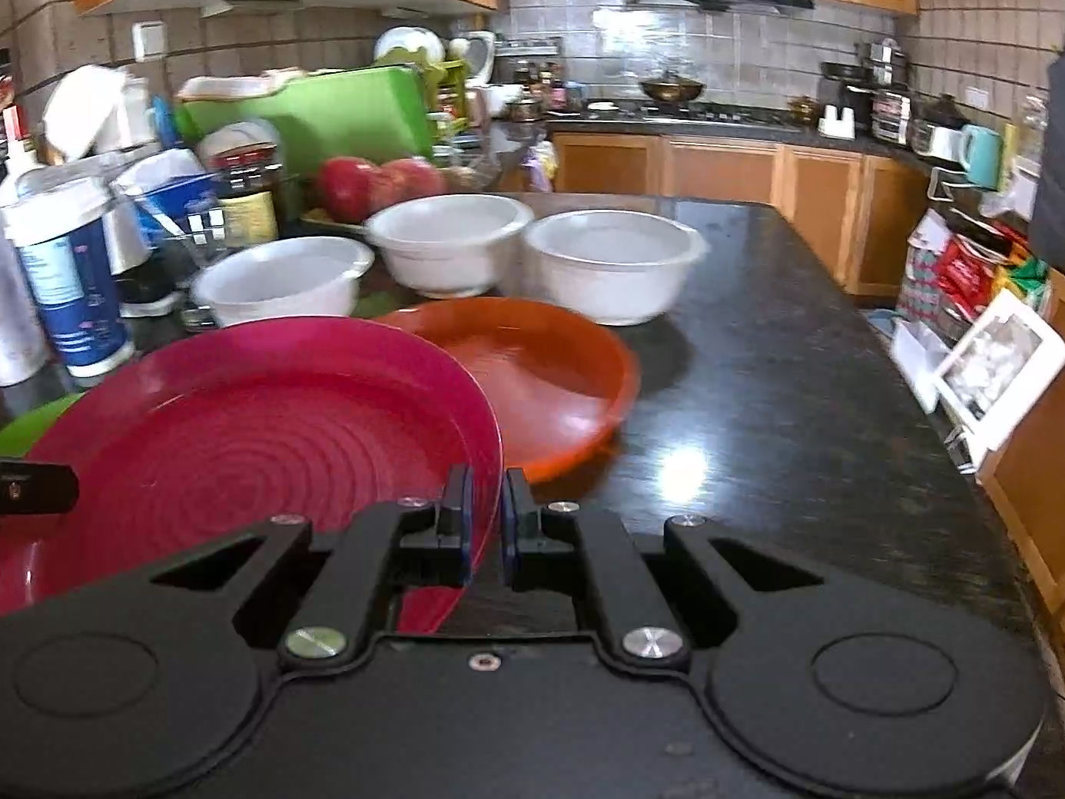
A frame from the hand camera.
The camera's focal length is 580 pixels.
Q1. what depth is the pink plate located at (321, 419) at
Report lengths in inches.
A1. Roughly 8 in.

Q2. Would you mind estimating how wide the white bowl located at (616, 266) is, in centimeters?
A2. Approximately 11 cm.

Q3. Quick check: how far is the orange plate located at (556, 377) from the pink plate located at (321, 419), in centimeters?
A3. Estimated: 19 cm.

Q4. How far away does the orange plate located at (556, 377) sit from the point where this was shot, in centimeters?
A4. 36 cm or so.

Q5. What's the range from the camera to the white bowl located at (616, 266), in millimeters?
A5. 365 mm.

